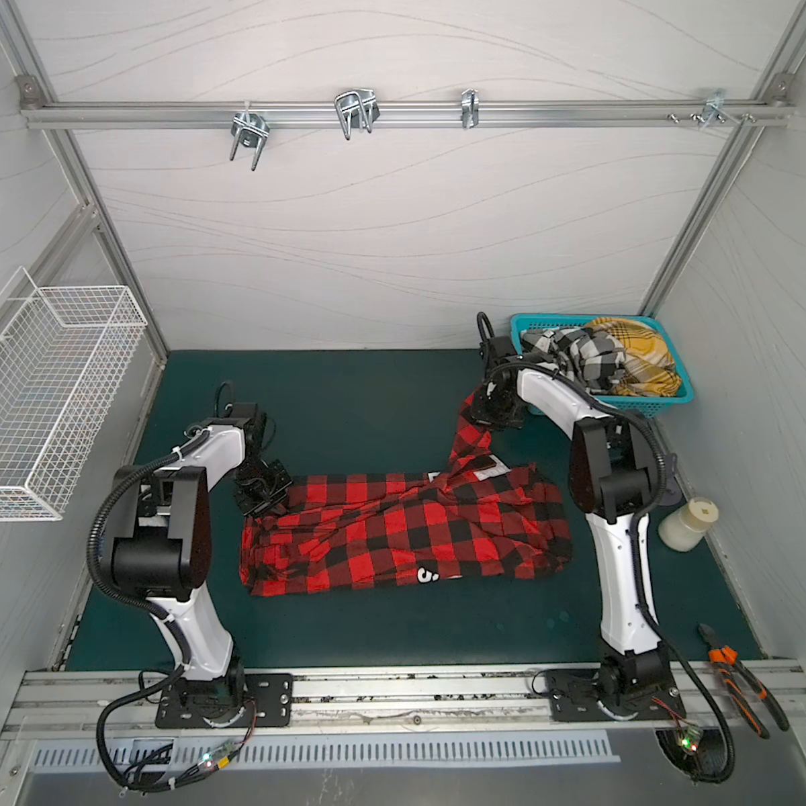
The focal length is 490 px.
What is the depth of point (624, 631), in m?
0.655
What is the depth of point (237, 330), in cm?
124.3
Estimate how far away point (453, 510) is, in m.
0.952
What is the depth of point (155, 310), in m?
1.184
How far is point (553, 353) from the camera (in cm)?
115.8
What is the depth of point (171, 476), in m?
0.540
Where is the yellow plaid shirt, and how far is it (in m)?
(649, 369), 1.069 m
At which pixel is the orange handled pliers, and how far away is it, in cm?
(717, 651), 78.3 cm
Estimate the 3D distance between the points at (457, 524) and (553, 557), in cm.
17.7
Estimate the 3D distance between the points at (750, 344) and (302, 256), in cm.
88.3
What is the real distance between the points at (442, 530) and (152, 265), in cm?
83.4
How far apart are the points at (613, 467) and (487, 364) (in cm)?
33.9
